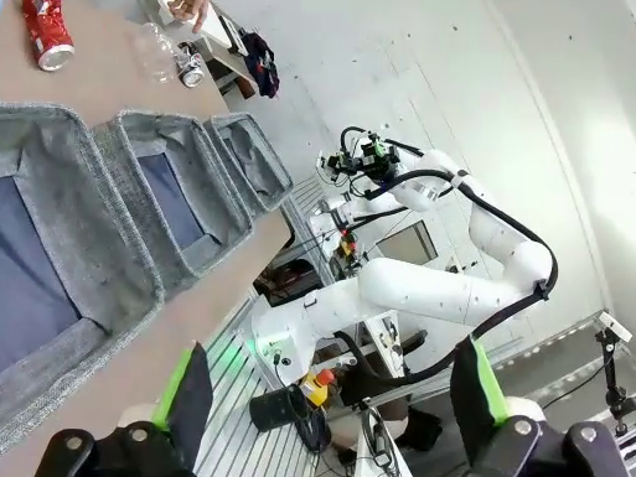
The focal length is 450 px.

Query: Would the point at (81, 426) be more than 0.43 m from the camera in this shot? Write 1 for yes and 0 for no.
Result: 0
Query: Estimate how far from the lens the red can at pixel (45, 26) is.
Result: Roughly 0.46 m
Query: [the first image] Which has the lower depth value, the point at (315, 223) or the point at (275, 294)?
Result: The point at (315, 223)
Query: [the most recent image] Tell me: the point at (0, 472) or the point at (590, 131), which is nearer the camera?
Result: The point at (0, 472)
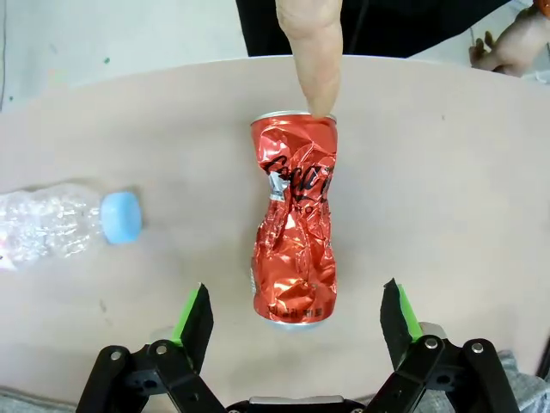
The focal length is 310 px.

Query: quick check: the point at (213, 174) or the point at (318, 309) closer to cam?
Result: The point at (318, 309)
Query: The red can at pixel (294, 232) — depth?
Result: Roughly 0.17 m
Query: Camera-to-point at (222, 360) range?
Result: Roughly 0.22 m
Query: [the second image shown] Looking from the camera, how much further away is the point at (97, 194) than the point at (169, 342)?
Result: Roughly 0.10 m
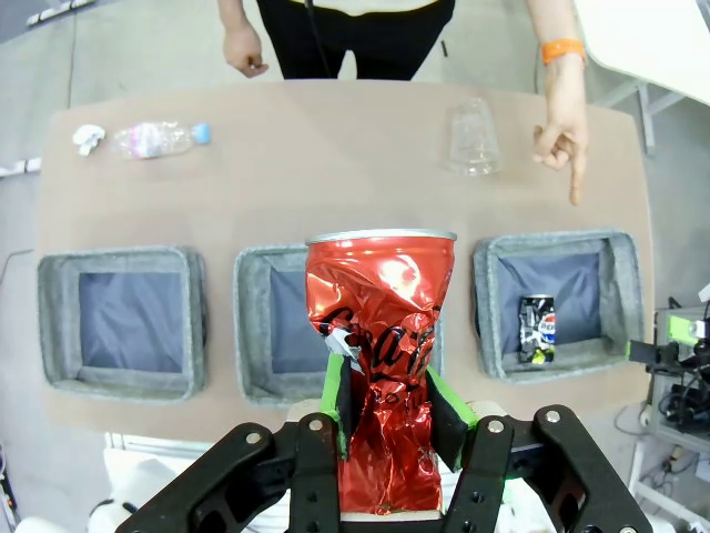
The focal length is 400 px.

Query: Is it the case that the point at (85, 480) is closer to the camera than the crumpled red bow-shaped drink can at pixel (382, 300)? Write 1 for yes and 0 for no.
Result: 0
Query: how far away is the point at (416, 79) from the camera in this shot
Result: Roughly 1.61 m
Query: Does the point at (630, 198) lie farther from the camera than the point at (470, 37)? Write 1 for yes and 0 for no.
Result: 0
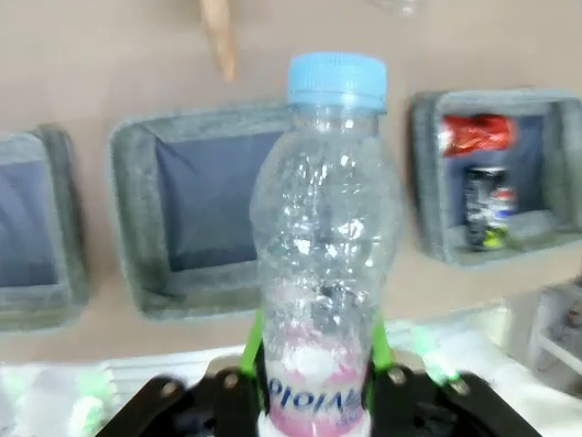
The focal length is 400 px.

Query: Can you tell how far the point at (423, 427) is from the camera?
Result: Roughly 0.10 m
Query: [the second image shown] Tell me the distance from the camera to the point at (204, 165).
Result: Roughly 0.21 m
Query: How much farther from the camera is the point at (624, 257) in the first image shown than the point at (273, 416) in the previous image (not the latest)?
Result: 2.29 m
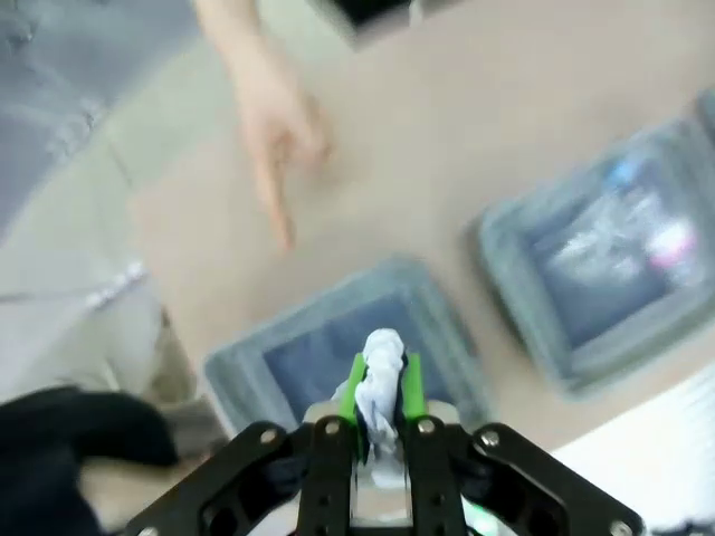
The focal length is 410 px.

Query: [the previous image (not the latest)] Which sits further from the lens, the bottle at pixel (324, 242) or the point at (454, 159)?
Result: The point at (454, 159)
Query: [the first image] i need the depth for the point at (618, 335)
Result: Roughly 0.58 m
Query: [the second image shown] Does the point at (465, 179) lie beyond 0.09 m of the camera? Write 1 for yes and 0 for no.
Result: 1
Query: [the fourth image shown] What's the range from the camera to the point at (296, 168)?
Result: Roughly 0.11 m
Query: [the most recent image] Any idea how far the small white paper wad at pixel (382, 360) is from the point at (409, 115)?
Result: Roughly 0.39 m
